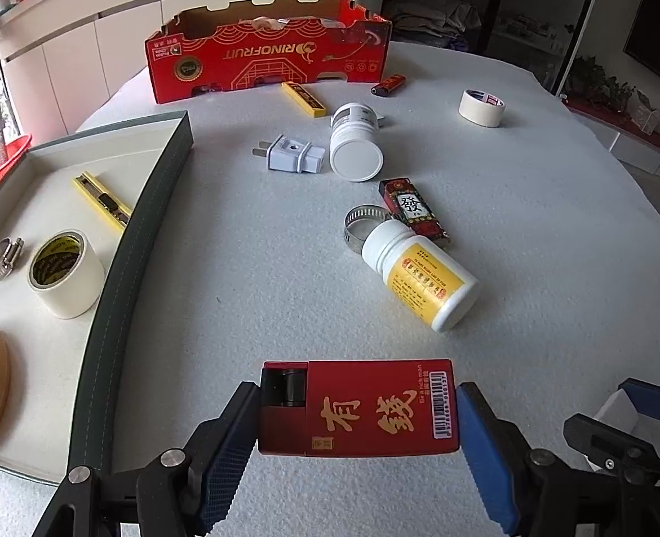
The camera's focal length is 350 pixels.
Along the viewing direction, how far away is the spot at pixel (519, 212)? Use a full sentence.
The spot at pixel (519, 212) has a depth from the camera of 25.7cm.
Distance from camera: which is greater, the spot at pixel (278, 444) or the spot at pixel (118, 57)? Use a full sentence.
Between the spot at pixel (278, 444) and the spot at pixel (118, 57), the object deeper in the scene is the spot at pixel (118, 57).
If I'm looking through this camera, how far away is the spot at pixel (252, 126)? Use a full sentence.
From the viewpoint of this photo, the spot at pixel (252, 126) is 31.6cm away.
